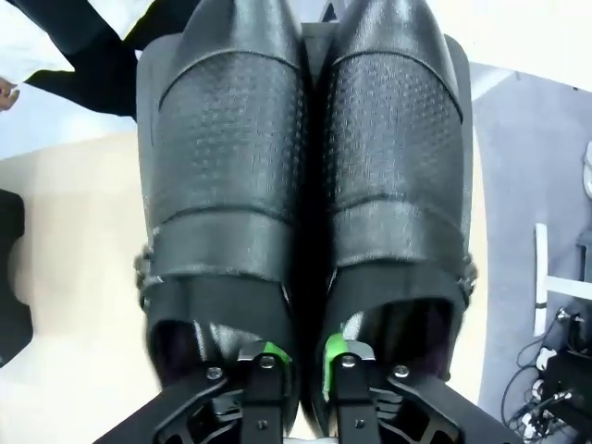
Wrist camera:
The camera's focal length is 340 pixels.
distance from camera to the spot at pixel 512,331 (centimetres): 115.1
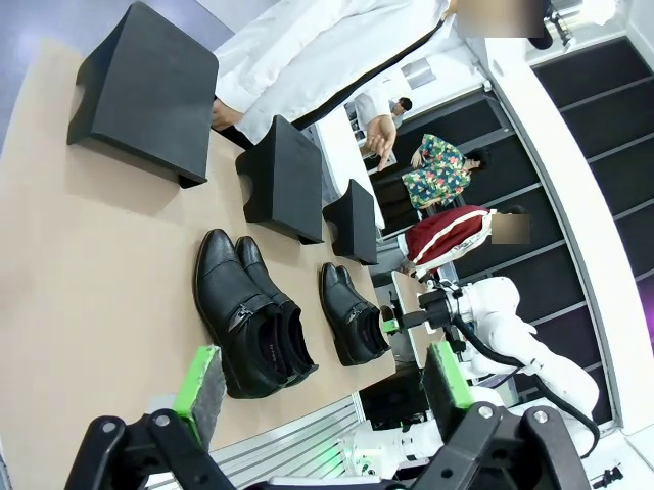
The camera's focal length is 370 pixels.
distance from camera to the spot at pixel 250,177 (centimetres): 75.5
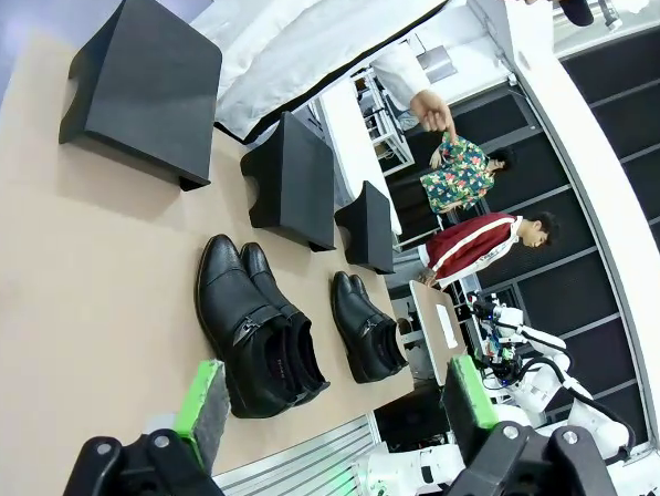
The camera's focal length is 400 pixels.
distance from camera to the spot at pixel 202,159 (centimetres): 54.2
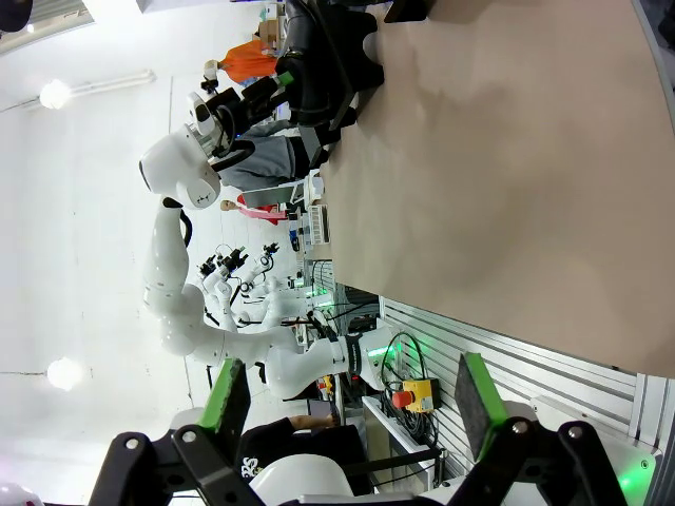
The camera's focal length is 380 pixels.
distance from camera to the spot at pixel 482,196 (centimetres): 37.5
